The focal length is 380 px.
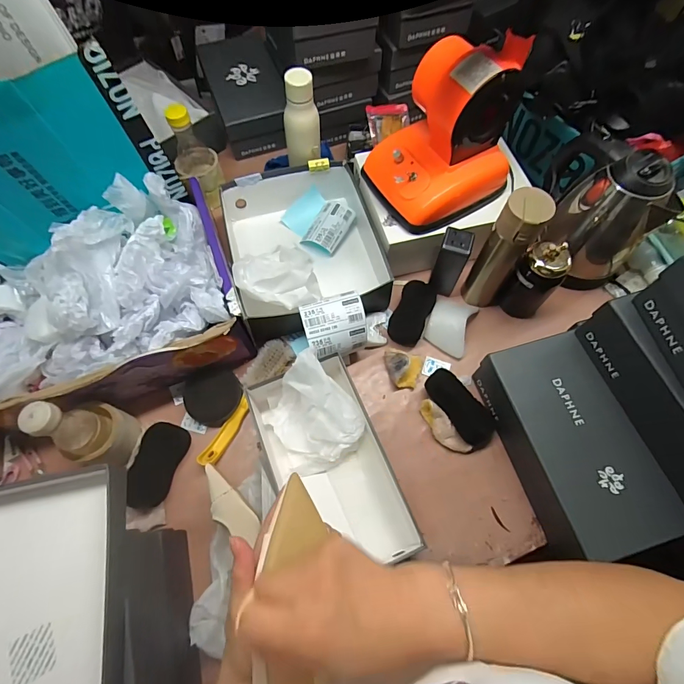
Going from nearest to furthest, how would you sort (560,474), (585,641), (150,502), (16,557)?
(585,641)
(16,557)
(560,474)
(150,502)

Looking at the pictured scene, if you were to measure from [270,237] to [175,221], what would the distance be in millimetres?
198

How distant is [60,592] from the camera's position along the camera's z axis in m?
0.386

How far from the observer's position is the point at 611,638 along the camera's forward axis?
25.0 cm

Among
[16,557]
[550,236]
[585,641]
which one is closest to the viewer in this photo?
[585,641]

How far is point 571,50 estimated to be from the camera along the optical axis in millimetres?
700

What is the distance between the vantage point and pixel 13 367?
1.804ft

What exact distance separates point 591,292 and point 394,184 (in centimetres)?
44.0

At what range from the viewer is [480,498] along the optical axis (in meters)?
0.593

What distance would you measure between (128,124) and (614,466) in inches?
32.69

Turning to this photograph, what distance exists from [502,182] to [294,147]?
390 mm

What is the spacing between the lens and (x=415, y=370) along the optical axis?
0.656m

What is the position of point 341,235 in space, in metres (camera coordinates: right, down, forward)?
(-0.001, -0.211, 0.760)

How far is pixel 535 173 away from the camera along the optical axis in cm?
81.7

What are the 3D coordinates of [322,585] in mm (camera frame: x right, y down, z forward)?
(-13, 155, 244)

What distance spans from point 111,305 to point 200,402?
20.2 centimetres

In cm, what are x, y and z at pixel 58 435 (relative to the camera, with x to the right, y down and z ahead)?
(-39.3, 13.0, 53.2)

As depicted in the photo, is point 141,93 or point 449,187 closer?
point 449,187

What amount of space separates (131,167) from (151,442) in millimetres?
430

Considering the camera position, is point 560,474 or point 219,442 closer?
point 560,474

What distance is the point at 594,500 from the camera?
1.643 feet

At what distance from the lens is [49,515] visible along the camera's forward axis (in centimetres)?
41.5

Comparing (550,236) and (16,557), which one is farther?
(550,236)
